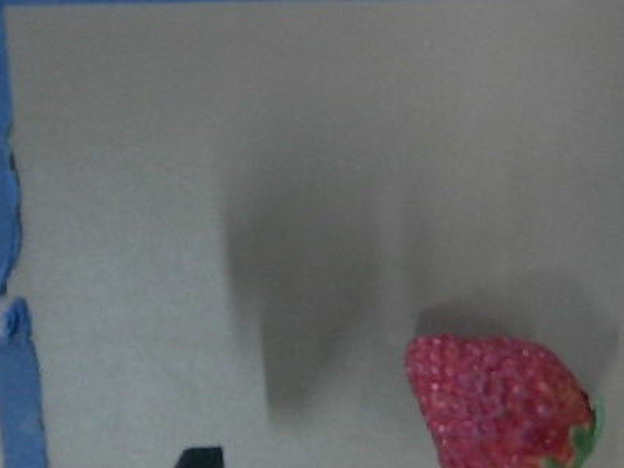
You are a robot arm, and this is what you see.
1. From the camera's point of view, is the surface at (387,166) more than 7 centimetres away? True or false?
True.
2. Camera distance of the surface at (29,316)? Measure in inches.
~6.5 inches.
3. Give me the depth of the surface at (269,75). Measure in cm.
~15.0 centimetres.
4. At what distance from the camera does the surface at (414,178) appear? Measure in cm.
~15.3 centimetres.
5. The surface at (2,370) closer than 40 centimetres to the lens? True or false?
True.
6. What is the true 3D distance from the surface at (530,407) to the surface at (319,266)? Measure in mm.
~50 millimetres.
